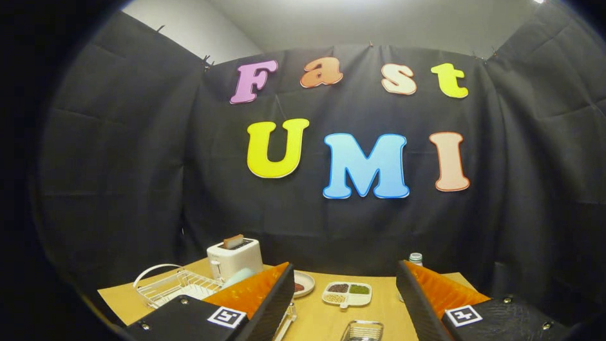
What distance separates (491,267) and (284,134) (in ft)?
4.02

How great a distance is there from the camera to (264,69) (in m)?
1.10

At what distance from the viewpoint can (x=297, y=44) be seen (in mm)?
2007

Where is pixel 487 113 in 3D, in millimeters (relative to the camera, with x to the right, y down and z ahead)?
(886, -359, 711)

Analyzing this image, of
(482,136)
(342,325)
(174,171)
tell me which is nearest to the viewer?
(342,325)

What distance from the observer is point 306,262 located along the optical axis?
82.0 cm

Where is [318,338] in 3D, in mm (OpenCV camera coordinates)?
(4, 469, 356)

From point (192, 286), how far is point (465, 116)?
4.636ft

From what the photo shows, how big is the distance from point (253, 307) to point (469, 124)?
107.9 centimetres

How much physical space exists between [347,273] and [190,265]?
2.283ft

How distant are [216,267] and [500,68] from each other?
5.477 feet

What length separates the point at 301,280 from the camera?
699mm

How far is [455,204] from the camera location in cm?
69.7

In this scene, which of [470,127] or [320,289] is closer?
[320,289]

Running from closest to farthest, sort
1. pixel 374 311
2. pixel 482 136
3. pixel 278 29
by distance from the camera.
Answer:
1. pixel 374 311
2. pixel 482 136
3. pixel 278 29

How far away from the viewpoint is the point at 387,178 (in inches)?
31.26

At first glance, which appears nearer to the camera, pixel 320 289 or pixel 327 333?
pixel 327 333

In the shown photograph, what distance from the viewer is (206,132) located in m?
1.09

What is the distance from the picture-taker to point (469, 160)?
71.2 centimetres

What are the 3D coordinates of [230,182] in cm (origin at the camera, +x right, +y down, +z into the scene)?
(-35.7, 5.9, 98.5)

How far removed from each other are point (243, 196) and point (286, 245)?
1.047 ft

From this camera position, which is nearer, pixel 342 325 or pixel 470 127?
pixel 342 325

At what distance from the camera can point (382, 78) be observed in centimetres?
89.6
